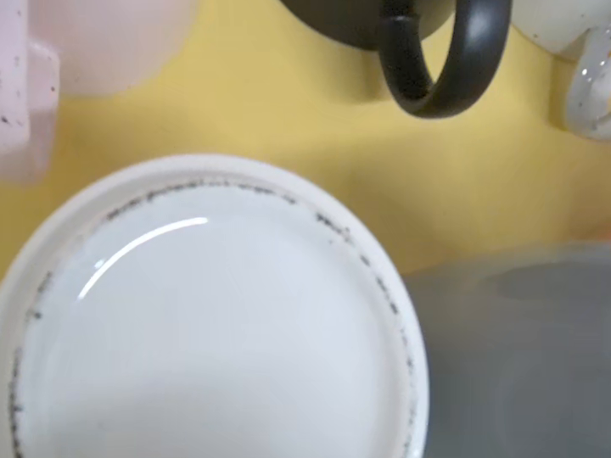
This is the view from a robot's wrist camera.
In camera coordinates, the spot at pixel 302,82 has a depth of 20 centimeters.
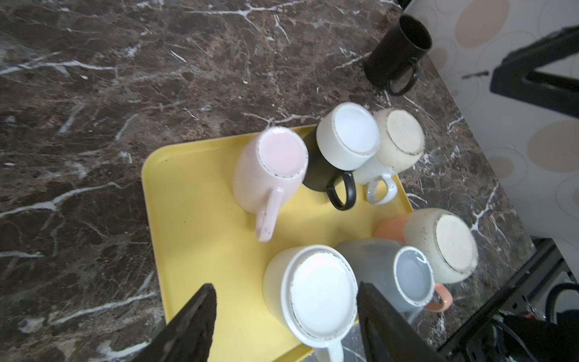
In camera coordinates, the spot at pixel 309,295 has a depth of 19 centimeters.
